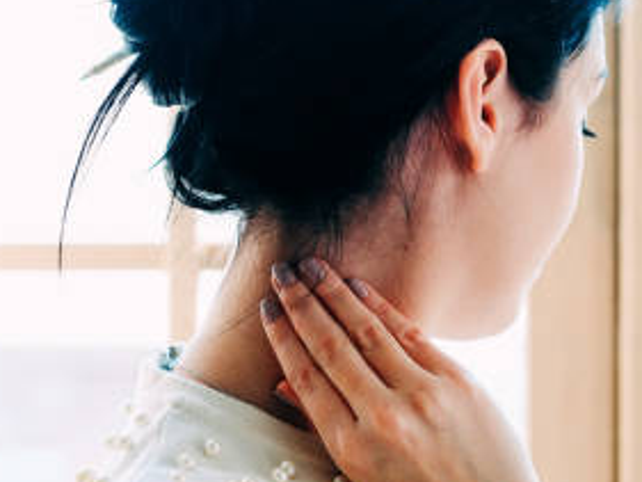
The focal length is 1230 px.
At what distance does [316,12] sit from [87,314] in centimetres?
63

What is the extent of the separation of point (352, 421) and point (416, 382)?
4cm

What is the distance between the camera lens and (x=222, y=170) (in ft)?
2.49

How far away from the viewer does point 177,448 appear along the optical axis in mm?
704

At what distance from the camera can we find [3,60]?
123cm

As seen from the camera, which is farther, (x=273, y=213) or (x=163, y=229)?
(x=163, y=229)

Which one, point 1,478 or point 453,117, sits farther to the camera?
point 1,478

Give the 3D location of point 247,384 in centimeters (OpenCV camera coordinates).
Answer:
(-4, 9, 75)

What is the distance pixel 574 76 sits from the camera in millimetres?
789

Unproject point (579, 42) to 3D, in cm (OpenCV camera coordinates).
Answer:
(17, -13, 78)

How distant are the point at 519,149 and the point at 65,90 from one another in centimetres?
61

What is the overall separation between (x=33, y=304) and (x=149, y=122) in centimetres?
22

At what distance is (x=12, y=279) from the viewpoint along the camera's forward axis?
4.10 feet

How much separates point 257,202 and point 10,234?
55 centimetres

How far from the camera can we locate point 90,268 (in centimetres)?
121

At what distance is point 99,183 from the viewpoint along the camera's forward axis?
48.7 inches

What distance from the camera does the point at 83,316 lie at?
49.3 inches

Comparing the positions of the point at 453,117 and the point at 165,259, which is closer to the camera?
the point at 453,117

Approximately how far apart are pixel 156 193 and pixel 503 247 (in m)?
0.53

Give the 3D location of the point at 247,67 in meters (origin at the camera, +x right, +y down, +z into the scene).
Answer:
(-0.04, -0.10, 0.71)

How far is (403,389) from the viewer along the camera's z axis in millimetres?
713
